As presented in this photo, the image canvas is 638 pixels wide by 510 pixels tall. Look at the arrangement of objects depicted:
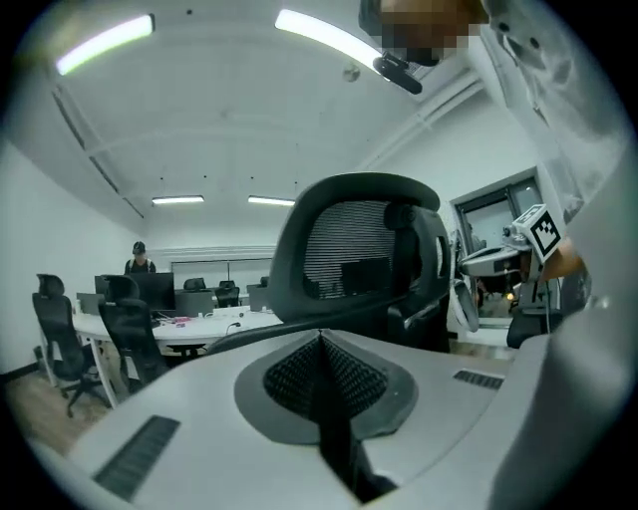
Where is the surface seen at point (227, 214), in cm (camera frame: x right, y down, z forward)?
(-270.7, -125.3, 399.9)

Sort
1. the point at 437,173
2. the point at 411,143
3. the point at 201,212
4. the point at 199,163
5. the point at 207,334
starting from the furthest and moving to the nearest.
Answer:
the point at 201,212
the point at 199,163
the point at 411,143
the point at 437,173
the point at 207,334

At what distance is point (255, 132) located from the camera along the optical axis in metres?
2.036

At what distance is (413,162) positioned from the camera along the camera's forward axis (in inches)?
78.94

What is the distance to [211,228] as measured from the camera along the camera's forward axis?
3778mm

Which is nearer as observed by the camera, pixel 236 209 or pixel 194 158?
pixel 194 158

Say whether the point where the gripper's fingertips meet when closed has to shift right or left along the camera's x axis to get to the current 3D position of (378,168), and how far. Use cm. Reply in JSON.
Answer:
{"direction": "right", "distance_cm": 119.3}

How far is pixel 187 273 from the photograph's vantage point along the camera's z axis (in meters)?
3.620

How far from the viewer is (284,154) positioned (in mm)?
2670

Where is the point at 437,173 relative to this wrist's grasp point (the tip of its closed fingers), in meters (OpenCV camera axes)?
(1.708, -1.261, 1.583)

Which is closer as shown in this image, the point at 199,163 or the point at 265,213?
the point at 199,163

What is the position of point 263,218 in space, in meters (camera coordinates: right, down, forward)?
(-1.725, -1.191, 4.474)

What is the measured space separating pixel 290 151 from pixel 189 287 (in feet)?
9.820

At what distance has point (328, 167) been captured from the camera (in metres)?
3.198

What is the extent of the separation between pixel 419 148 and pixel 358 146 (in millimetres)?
1206

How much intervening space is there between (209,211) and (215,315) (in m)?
3.744

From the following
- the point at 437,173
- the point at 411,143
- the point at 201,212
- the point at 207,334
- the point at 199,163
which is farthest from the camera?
the point at 201,212

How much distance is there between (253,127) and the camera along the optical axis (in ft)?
6.316

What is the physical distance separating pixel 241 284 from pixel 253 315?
350.1 cm

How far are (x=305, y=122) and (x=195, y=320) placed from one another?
10.160 ft

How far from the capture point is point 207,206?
3.733 m

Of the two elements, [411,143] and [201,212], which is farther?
[201,212]

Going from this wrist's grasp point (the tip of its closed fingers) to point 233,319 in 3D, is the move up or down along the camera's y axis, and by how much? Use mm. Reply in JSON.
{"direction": "down", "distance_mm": 514}

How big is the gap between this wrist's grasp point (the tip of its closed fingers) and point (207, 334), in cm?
112.2

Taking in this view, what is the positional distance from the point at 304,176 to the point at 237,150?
5.386 ft

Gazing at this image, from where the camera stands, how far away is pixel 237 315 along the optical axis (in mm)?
1365

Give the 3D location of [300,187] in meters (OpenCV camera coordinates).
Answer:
(-0.500, -1.882, 3.873)
